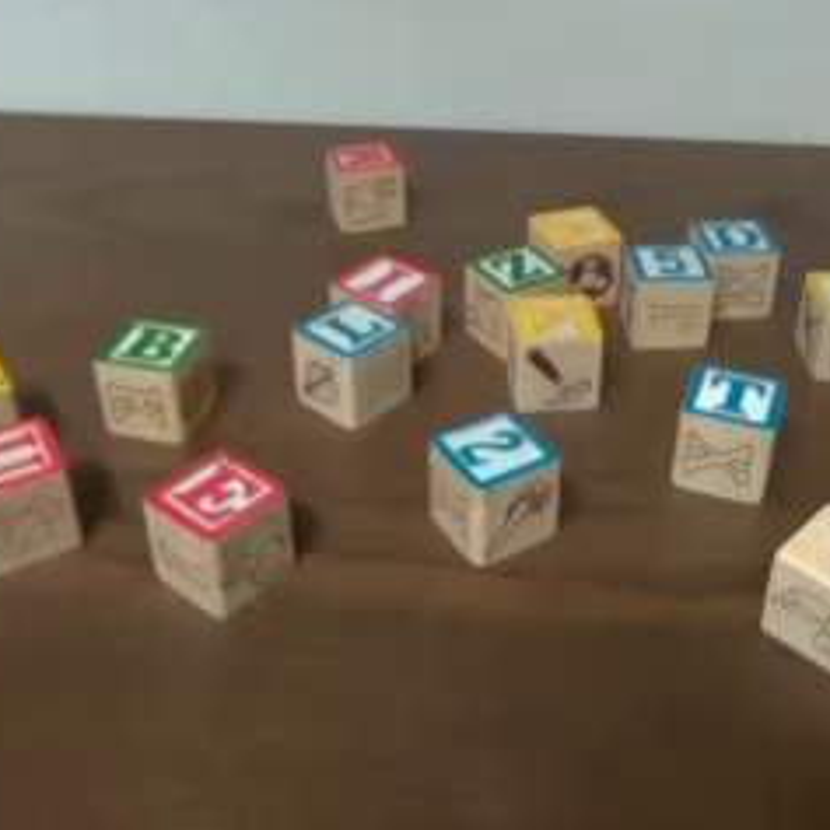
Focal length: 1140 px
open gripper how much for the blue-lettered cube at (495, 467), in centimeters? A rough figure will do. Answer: Roughly 4 centimeters.
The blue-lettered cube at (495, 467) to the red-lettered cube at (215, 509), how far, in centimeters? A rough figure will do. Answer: Around 8 centimeters.
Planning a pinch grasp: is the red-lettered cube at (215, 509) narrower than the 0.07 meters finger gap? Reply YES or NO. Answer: YES
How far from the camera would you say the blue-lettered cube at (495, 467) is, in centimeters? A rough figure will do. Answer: It's roughly 33 centimeters from the lens.
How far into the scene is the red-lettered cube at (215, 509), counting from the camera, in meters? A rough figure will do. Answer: 0.31 meters or so.
